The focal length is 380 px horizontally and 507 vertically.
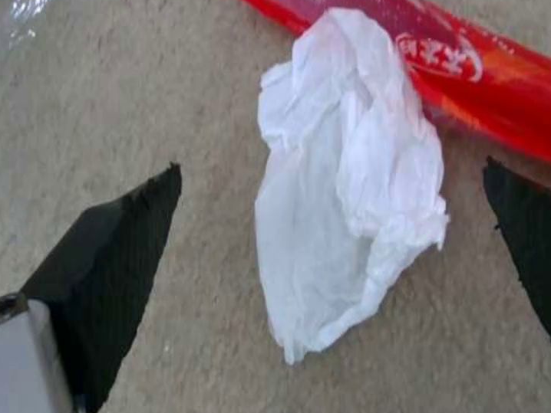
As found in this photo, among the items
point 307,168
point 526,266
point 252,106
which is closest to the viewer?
point 526,266

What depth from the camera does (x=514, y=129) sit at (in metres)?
0.127

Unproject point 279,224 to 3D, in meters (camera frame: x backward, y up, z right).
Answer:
(-0.161, -0.006, 0.002)

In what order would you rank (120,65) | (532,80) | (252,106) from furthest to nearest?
(120,65)
(252,106)
(532,80)

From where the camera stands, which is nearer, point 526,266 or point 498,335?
point 526,266

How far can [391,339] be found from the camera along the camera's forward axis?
5.92 inches

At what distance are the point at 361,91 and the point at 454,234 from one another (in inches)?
2.34

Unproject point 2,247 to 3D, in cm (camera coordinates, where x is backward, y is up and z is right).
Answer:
(-24.3, -1.8, -16.6)

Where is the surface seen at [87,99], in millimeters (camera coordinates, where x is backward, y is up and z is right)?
(-243, 51, -118)

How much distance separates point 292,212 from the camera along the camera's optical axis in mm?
162

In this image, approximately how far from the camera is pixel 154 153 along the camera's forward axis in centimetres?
21.4

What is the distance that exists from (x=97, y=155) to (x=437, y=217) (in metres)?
0.192

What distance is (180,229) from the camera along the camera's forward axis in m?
0.198

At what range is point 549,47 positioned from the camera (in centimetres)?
14.8

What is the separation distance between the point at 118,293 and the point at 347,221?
0.295 ft

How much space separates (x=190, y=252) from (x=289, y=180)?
6.2 centimetres

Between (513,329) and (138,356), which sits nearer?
(513,329)

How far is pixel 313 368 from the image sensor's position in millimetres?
160

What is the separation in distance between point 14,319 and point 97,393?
20 mm

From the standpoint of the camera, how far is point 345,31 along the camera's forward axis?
0.550 feet

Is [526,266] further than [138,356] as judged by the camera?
No

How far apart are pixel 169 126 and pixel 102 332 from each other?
14.3 cm

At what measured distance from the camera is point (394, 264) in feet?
0.458
